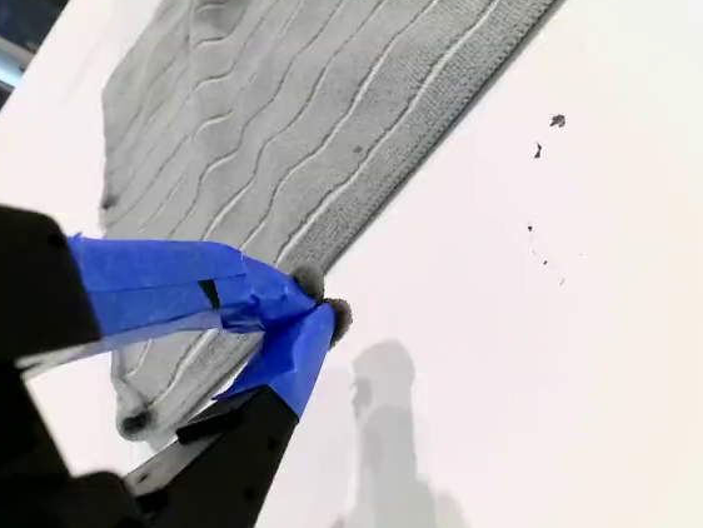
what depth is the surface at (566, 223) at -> around 5.1 inches
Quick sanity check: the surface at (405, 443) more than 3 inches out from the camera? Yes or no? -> yes
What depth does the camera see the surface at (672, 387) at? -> around 4.2 inches
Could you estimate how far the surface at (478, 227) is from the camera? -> around 5.8 inches
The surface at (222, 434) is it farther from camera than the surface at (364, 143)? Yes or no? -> no
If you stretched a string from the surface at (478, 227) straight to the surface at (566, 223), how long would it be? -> around 0.9 inches
